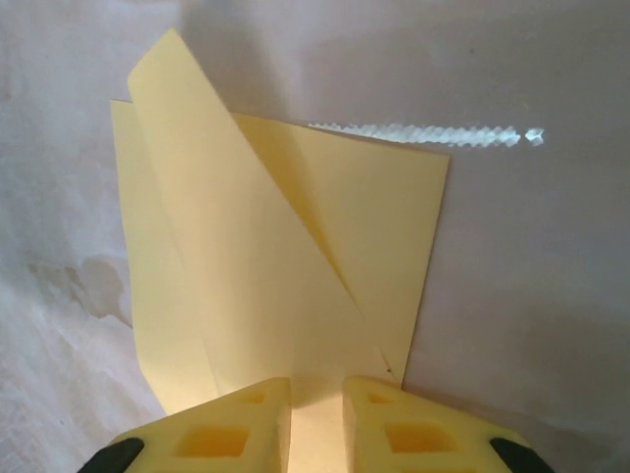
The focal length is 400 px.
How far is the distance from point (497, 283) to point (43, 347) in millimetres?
219

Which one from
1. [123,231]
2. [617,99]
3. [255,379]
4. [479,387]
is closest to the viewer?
[617,99]

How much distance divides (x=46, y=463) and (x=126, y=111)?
0.904ft

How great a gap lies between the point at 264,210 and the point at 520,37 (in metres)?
0.06

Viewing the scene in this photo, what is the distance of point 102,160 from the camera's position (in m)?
0.12

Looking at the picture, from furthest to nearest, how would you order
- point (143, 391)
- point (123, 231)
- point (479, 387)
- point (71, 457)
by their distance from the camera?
point (71, 457), point (143, 391), point (123, 231), point (479, 387)

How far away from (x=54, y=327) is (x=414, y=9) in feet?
0.65

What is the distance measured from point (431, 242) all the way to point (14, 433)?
0.35m

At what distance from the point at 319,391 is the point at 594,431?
55mm

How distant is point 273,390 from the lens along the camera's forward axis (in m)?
0.08

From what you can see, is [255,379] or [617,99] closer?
[617,99]

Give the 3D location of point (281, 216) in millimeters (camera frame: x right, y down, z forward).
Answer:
(-7, -4, 88)

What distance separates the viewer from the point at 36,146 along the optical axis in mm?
142

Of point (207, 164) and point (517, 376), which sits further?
point (207, 164)

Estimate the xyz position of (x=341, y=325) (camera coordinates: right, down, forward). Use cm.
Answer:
(0.6, 1.9, 8.7)

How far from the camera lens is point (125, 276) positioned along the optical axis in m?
0.14

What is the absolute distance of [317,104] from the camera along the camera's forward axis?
7.7cm

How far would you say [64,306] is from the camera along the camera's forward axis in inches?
6.71

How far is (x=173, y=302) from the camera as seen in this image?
122 mm

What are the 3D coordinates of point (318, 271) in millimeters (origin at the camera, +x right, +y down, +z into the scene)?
(1, 8, 87)

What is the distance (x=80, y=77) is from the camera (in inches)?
4.54

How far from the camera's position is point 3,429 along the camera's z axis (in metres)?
0.30
